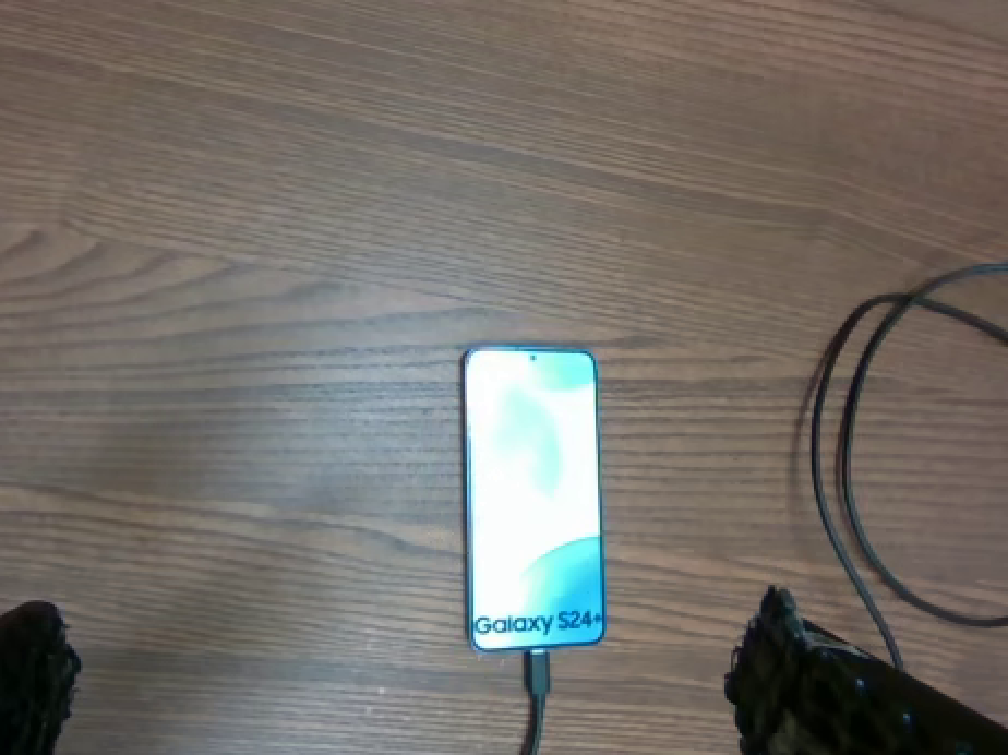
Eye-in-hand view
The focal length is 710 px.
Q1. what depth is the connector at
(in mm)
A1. Roughly 366 mm

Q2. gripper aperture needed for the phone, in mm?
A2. Roughly 73 mm

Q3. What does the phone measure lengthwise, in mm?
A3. Roughly 156 mm

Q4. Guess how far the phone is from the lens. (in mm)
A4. Roughly 374 mm

